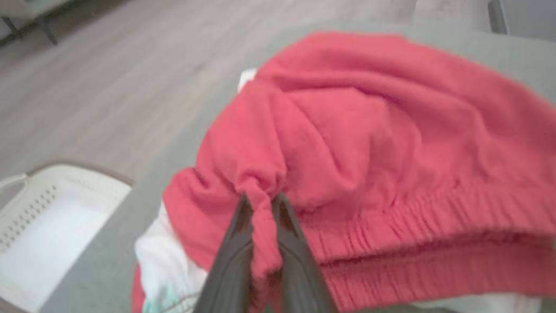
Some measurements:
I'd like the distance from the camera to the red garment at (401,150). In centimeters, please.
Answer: Around 11.7 centimeters
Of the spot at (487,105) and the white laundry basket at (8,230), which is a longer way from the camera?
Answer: The white laundry basket at (8,230)
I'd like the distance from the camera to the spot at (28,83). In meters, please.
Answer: Around 0.987 meters
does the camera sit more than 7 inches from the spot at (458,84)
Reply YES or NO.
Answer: NO
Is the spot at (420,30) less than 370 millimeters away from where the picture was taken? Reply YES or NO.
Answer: YES
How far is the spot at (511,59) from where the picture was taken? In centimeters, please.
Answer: Around 22.3 centimeters
